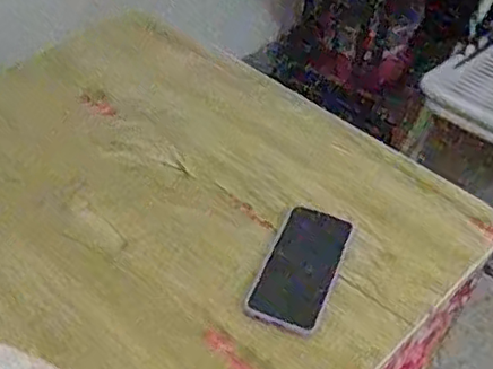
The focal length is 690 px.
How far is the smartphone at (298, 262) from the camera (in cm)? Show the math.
Edge pixels: (321, 211), (276, 325)
Actual span across the view ≈ 13.7 cm
Span in the image = √((321 - 276)² + (325 - 211)²) = 123 px
Depth = focal length × actual span / span in the image = 690 × 13.7 / 123 = 76.9 cm
